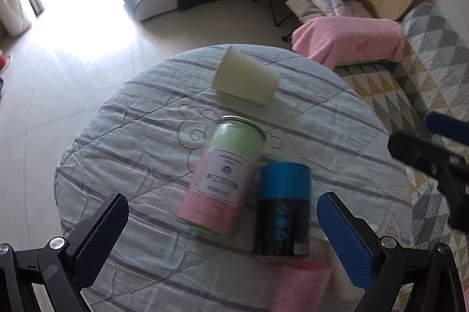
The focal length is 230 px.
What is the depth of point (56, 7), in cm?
169.4
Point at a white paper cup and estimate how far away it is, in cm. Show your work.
Position in the image: (245, 80)
Edges: (218, 65), (274, 94)
Span in pixels = sqrt((274 - 218)**2 + (94 - 65)**2) = 63 px
Real span ~ 8.8 cm
Distance = focal length * real span / span in pixels = 230 * 8.8 / 63 = 32.1 cm
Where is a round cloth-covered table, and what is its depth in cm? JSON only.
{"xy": [137, 144], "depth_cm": 30.7}
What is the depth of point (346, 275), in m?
0.199
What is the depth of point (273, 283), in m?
0.231
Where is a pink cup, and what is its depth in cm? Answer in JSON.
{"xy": [300, 290], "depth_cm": 18.6}
